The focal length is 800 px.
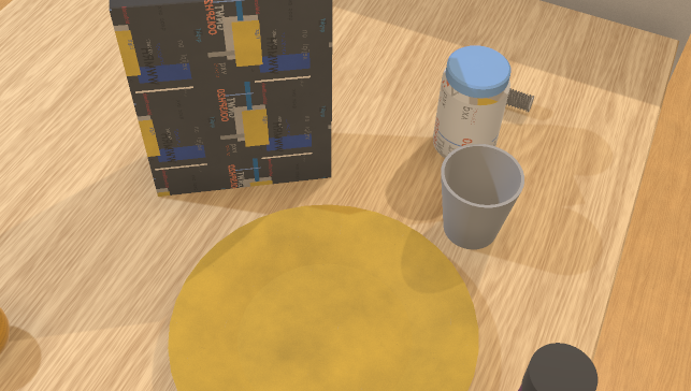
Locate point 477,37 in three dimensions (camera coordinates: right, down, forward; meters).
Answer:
(0.157, -0.188, 0.944)

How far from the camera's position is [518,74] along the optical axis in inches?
35.61

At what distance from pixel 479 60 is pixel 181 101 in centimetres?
27.8

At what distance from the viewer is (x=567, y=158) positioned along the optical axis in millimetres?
826

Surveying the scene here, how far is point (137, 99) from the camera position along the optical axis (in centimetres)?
68.1

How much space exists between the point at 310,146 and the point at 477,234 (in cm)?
17.8

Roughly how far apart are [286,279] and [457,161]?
189mm

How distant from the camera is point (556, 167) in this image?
0.818 meters

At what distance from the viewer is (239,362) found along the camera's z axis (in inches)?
26.41

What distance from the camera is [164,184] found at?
30.34 inches

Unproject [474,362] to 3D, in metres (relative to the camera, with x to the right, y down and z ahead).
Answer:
(0.106, 0.137, 0.654)

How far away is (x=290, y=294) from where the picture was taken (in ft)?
2.338

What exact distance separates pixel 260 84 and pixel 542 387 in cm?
42.2

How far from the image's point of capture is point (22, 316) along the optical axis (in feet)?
2.296

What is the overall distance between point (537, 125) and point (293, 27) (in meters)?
0.330

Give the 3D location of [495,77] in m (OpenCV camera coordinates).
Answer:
(0.140, -0.109, 0.738)

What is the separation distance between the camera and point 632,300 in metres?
1.433
